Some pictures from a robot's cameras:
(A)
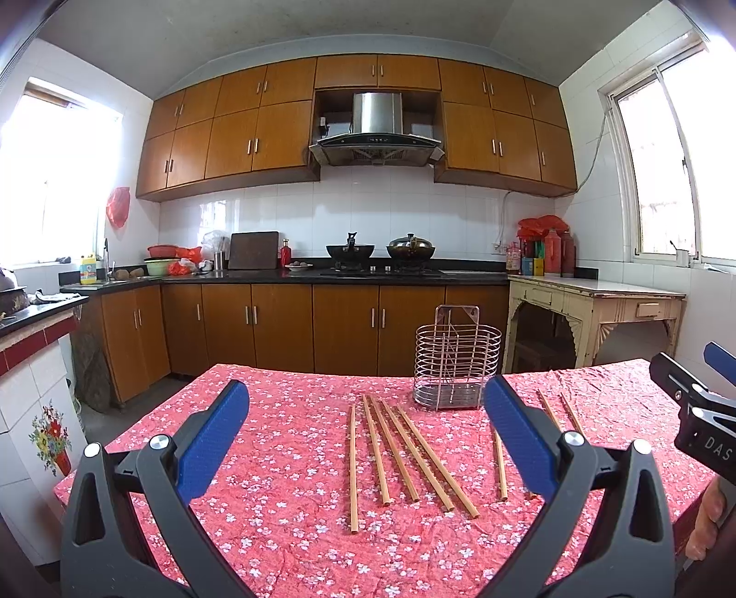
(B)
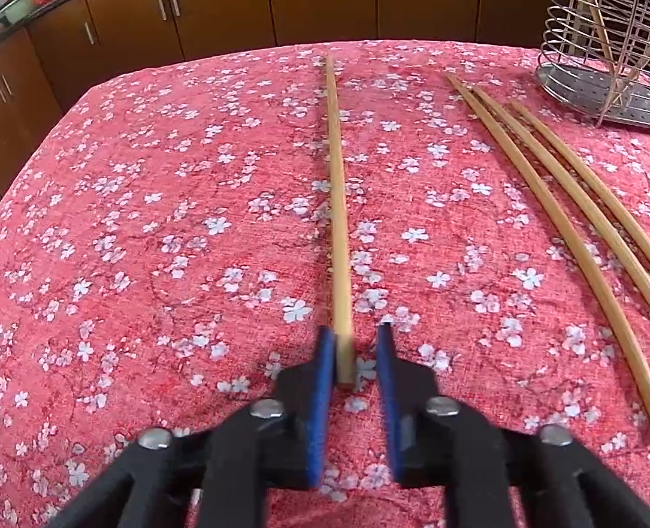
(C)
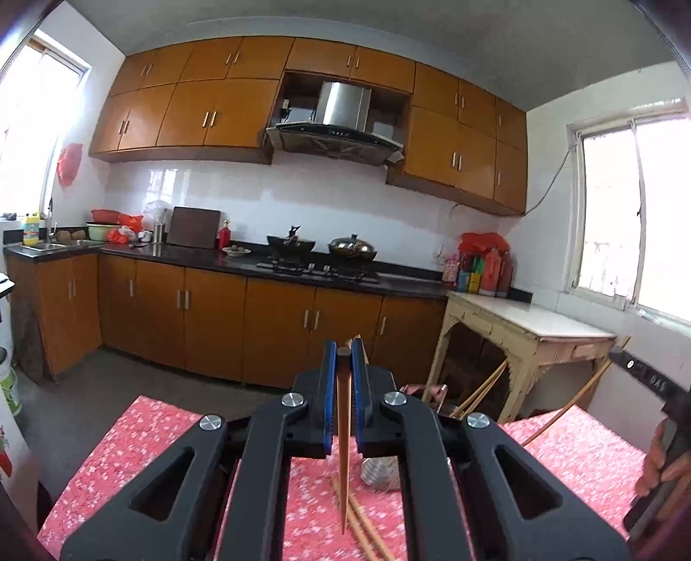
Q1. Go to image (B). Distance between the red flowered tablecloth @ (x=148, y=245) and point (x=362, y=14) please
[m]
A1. 1.28 m

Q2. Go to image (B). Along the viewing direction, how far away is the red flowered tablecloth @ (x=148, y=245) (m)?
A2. 0.17 m

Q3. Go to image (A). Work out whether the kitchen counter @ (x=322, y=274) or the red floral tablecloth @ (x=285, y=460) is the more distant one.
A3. The kitchen counter

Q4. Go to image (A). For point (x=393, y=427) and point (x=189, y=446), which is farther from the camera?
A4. Point (x=393, y=427)

